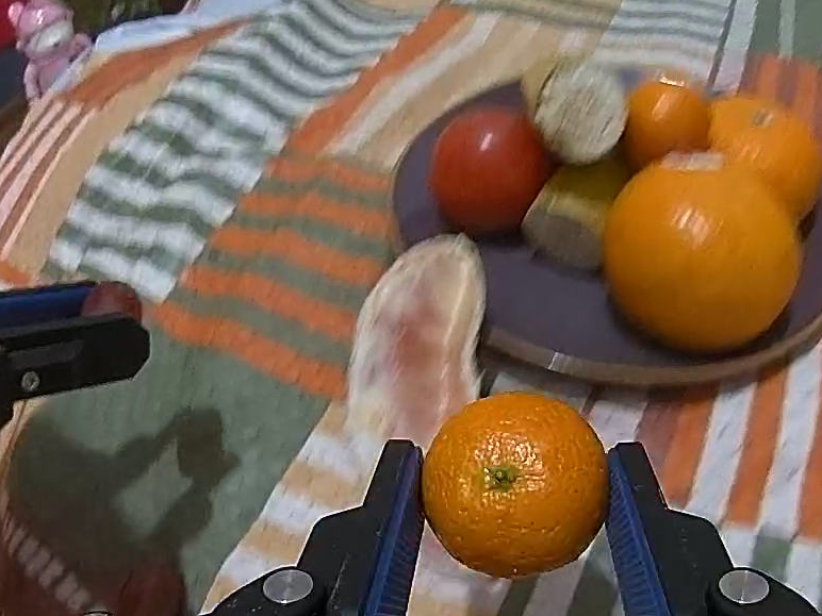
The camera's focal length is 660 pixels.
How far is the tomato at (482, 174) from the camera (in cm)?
26.0
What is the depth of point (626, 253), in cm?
20.9
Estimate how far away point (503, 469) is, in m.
0.104
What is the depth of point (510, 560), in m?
0.103
